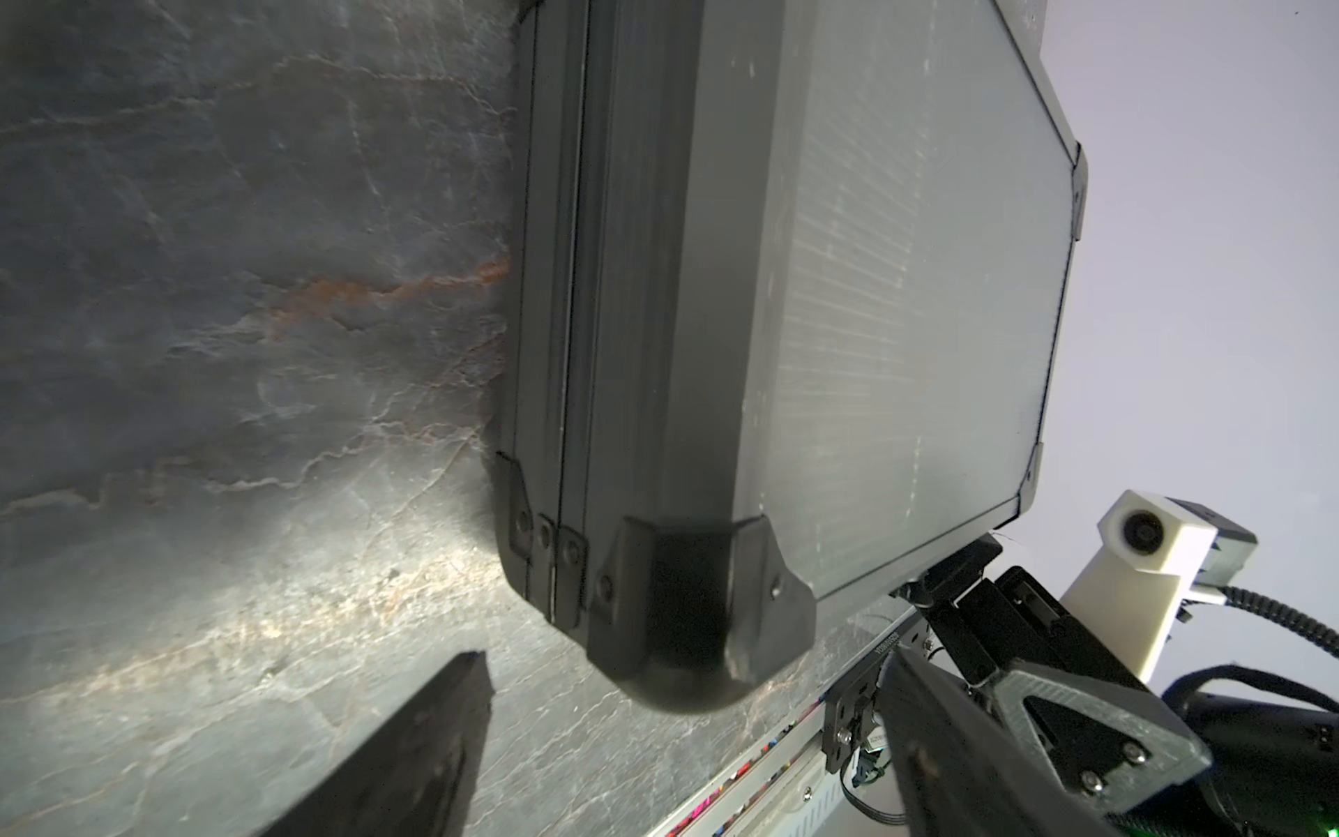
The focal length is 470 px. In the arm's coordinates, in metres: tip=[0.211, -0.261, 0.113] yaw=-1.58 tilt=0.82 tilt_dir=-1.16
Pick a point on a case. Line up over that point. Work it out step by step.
Case: at (802, 178)
Going straight down, the gripper lands at: (500, 547)
Gap right in the picture ≈ 0.034 m
Gap up in the picture ≈ 0.095 m
Picture right, in the arm's axes = (cos(yaw), sin(yaw)) = (cos(-1.58), sin(-1.58)) = (-0.009, -1.000)
Picture up, in the arm's axes = (-sin(yaw), cos(yaw)) = (1.000, -0.009)
Move = gap right * picture right + gap up * picture up = 0.034 * (-0.009, -1.000) + 0.095 * (1.000, -0.009) = (0.095, -0.035) m
Target = tip + move = (0.211, -0.261) + (0.095, -0.035) = (0.306, -0.296) m
Length of the move = sqrt(0.095^2 + (-0.035)^2) = 0.101 m
Lined up before the move (within 0.02 m)? 0.101 >= 0.02, so no
